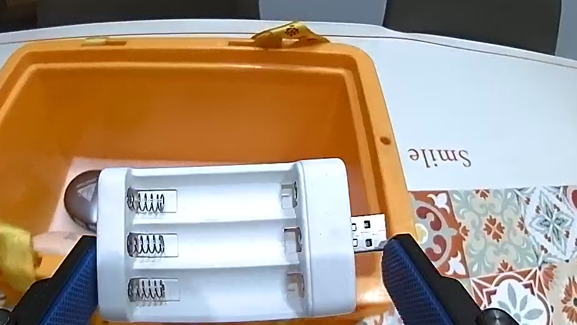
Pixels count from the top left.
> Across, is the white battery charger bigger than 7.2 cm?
No.
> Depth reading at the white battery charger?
11.0 cm.
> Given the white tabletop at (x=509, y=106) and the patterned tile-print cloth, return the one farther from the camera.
The white tabletop.
